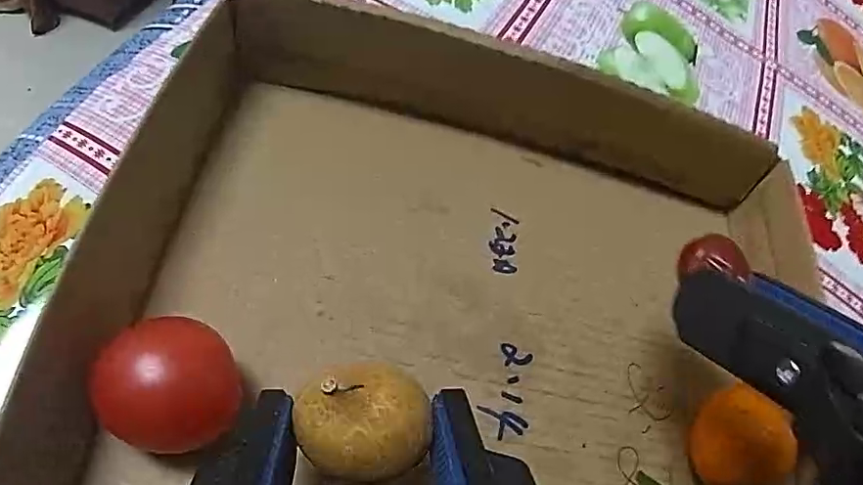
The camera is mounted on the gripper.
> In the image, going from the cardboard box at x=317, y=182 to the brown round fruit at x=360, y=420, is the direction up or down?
Down
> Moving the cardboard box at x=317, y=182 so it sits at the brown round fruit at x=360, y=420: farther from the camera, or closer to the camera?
Closer
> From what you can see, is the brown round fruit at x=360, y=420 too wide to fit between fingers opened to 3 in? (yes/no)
No
